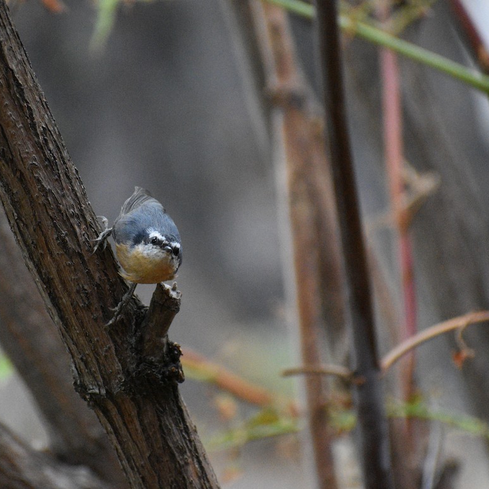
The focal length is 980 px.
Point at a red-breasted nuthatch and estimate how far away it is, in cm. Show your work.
Location: (143, 243)
Opposite edges: (117, 318), (143, 189)
Span in the image = sqrt((143 - 117)**2 + (318 - 189)**2) = 132 px
Actual span ~ 7.5 cm
Distance = focal length * actual span / span in the image = 980 * 7.5 / 132 = 55.7 cm
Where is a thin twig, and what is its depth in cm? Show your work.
Location: (225, 379)
Opposite edges: (182, 356), (272, 403)
Span in the image = sqrt((272 - 182)**2 + (403 - 356)**2) = 102 px
Actual span ~ 9.1 cm
Distance = focal length * actual span / span in the image = 980 * 9.1 / 102 = 87.4 cm
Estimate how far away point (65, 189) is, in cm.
53.1
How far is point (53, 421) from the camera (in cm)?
75.5
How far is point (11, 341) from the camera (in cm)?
74.7
